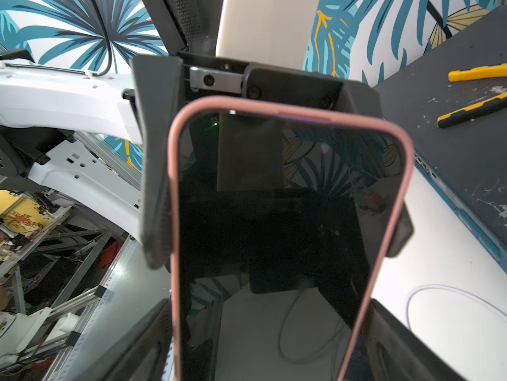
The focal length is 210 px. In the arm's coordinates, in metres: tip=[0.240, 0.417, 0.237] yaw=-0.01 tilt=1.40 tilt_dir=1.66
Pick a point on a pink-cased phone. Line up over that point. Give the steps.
Pink-cased phone: pixel (260, 106)
Going straight down, the gripper lands at: (268, 310)
Gap right in the picture ≈ 0.036 m, ignoring height (the point only appears left of the landing spot because of the viewpoint)
Gap up in the picture ≈ 0.015 m
Picture right, in the arm's axes = (cos(yaw), sin(yaw)) = (cos(-0.01), sin(-0.01)) = (1.000, -0.010)
Picture up, in the arm's axes = (-sin(yaw), cos(yaw)) = (0.010, 1.000)
Move = gap right · picture right + gap up · picture up = 0.036 · (1.000, -0.010) + 0.015 · (0.010, 1.000) = (0.036, 0.015) m
New position = tip + move = (0.240, 0.417) + (0.036, 0.015) = (0.276, 0.432) m
Length of the move = √(0.036² + 0.015²) = 0.039 m
Lined up before the move (within 0.02 m)? 0.039 ≥ 0.02, so no
